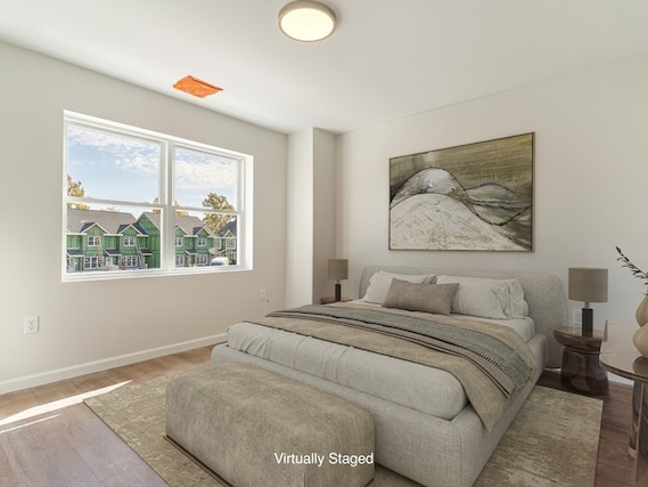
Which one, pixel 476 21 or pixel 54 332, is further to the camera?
pixel 54 332

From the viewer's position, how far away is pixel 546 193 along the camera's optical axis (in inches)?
127

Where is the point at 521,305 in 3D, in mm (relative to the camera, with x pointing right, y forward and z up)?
(1726, 3071, -539)

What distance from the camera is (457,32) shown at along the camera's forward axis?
2.45 m

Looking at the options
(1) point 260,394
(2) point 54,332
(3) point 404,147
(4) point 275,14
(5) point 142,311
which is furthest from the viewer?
(3) point 404,147

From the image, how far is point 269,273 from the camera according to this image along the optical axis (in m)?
4.61

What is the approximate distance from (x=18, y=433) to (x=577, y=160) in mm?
4564

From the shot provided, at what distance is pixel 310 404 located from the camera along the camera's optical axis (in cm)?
162

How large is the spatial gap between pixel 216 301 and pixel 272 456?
2.85 meters

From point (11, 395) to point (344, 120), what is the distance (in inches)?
158

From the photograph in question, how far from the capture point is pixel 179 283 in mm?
3712

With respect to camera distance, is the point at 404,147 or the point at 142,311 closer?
the point at 142,311

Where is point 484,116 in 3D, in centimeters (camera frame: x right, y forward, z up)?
(163, 356, 128)

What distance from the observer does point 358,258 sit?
15.0 ft

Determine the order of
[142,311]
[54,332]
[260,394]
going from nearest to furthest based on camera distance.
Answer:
[260,394], [54,332], [142,311]

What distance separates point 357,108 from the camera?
12.7 feet

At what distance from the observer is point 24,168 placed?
2.73 metres

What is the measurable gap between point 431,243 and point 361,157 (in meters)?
1.47

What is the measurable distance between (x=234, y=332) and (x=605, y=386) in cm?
286

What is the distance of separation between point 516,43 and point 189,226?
11.3 ft

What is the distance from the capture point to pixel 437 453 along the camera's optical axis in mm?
1553

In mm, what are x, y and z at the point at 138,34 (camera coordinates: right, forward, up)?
(-1337, 2519, 1501)

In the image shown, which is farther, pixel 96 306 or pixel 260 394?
pixel 96 306
